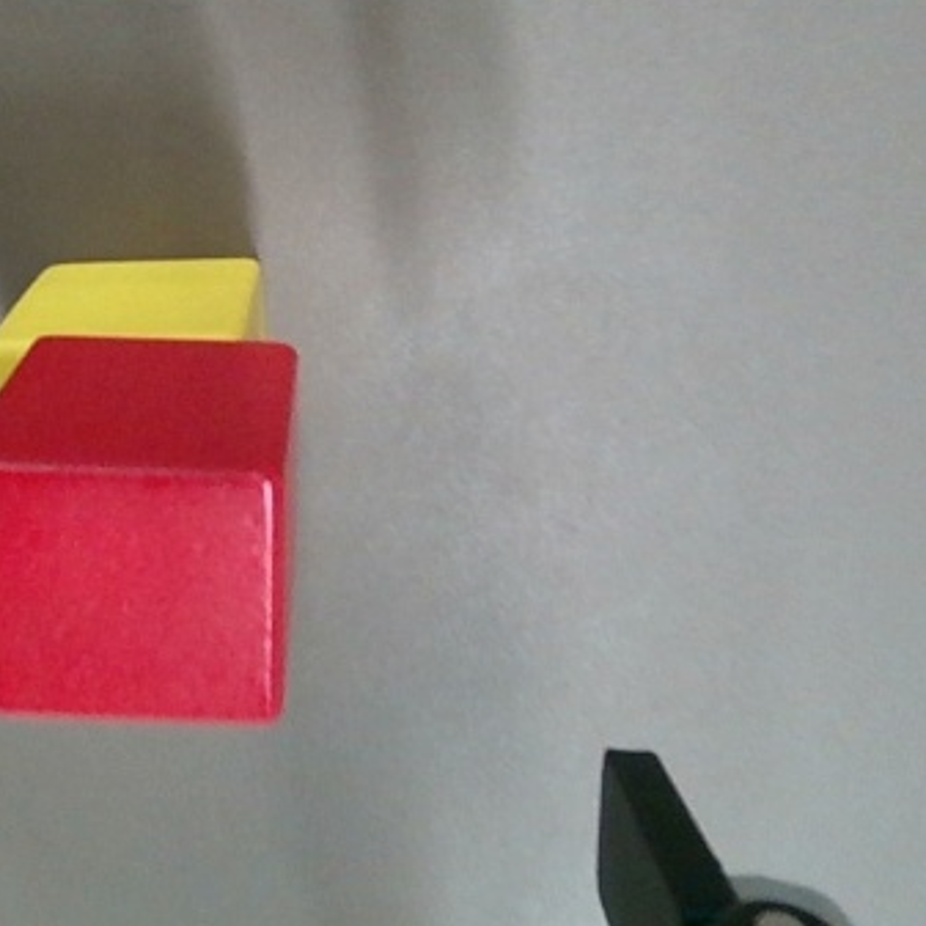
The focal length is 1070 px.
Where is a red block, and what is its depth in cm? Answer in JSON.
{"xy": [122, 526], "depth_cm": 16.1}
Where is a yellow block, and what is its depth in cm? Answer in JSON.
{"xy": [136, 298], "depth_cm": 22.2}
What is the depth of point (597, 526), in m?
0.275
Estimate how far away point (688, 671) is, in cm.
29.5
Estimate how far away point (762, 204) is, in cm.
23.9
